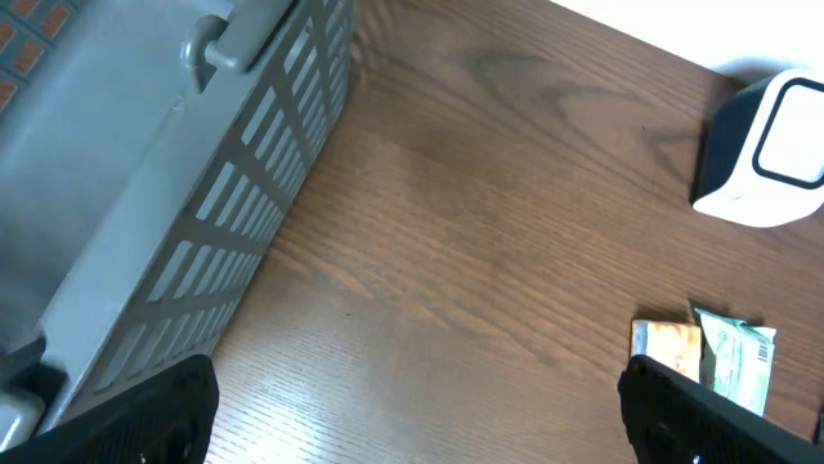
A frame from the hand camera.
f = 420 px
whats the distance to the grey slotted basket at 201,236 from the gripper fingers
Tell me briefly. From the fingertips, the distance to the grey slotted basket at 201,236 comes to 12.6 centimeters.
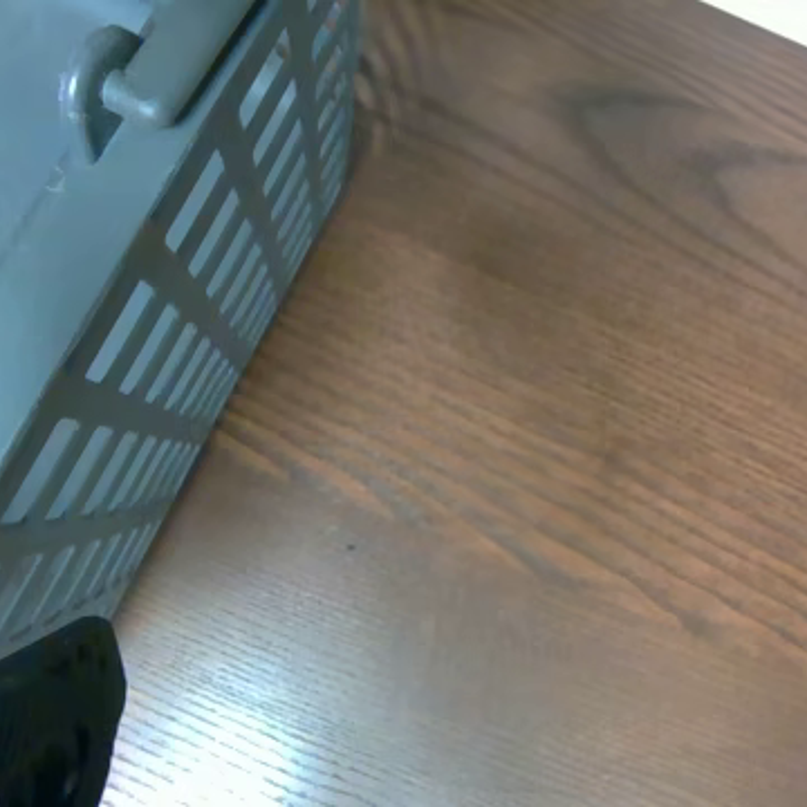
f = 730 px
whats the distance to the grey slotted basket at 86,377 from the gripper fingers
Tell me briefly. From the fingertips, the distance to the grey slotted basket at 86,377 comes to 11.4 centimeters.
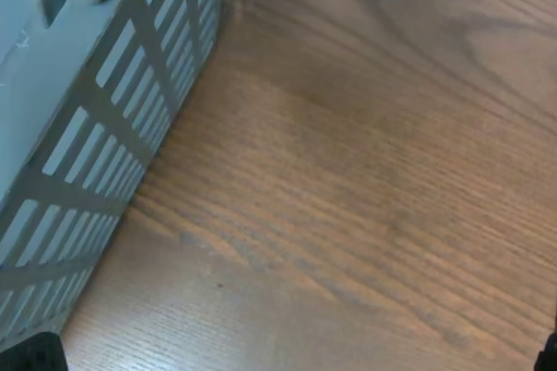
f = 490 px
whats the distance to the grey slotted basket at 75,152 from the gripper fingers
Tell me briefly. From the fingertips, the distance to the grey slotted basket at 75,152 comes to 13.0 centimeters.
